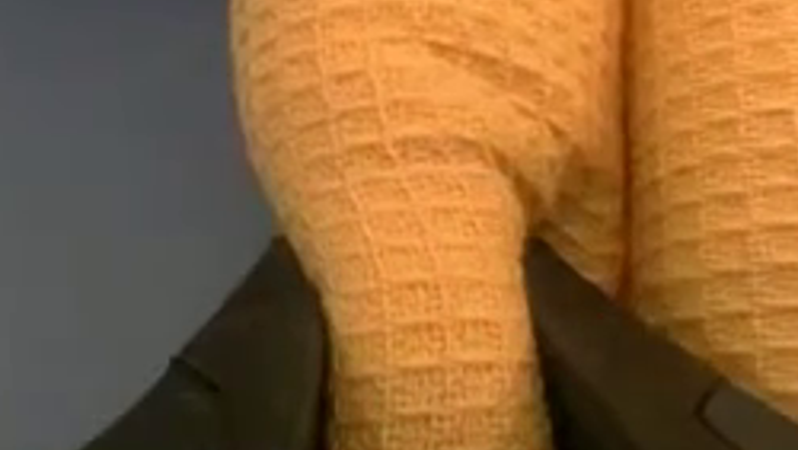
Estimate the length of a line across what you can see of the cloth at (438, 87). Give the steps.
Real size ≈ 3.7 cm
Opposite edges: (237, 87), (617, 87)
Size in pixels = 617 - 237 = 380 px
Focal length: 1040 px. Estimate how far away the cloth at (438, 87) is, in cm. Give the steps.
Distance = focal length × real size / size in pixels = 1040 × 3.7 / 380 = 10.1 cm
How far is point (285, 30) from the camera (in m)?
0.093
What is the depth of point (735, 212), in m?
0.094
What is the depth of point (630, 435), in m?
0.067
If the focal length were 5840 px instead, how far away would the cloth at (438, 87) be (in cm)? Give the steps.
Distance = focal length × real size / size in pixels = 5840 × 3.7 / 380 = 56.9 cm
